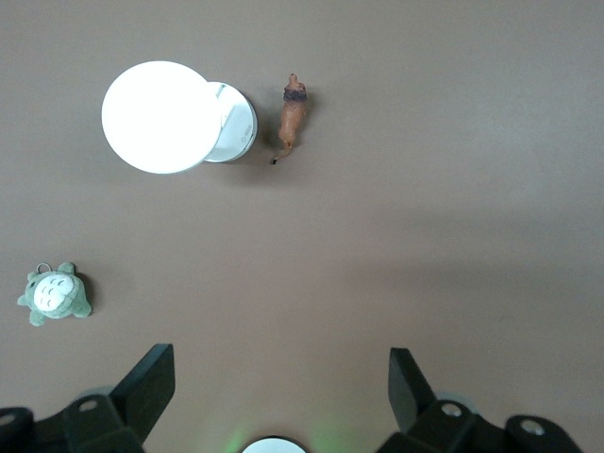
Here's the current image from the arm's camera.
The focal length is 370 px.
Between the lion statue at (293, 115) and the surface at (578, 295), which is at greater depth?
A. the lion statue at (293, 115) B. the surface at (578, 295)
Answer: B.
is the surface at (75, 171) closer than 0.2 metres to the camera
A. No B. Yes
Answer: A.
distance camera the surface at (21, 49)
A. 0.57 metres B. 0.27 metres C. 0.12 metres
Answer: A.
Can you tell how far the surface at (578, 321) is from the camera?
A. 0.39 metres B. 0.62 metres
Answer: B.
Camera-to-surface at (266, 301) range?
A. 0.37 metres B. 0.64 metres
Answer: B.
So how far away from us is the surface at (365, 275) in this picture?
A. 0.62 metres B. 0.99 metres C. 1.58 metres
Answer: A.
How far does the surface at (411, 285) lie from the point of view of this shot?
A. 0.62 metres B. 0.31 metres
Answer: A.
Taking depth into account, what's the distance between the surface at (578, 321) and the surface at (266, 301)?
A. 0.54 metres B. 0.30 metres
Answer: A.
